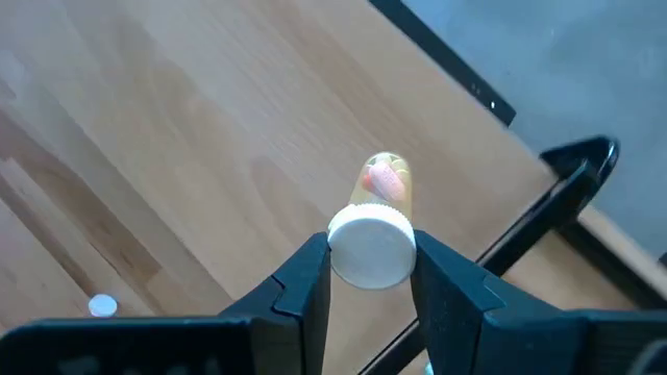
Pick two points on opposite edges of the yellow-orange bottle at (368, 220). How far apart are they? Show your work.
Physical span: about 2.3 cm
Endpoints: (329, 223), (409, 218)
Apparent span = sqrt((409 - 329)^2 + (223 - 218)^2) = 80 px
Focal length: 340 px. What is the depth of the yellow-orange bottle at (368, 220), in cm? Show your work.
Depth = focal length * physical span / apparent span = 340 * 2.3 / 80 = 9.8 cm
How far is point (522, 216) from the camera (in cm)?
20.0
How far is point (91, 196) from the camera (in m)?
0.389
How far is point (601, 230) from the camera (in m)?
0.317
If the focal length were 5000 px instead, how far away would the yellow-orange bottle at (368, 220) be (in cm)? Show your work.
Depth = focal length * physical span / apparent span = 5000 * 2.3 / 80 = 143.8 cm
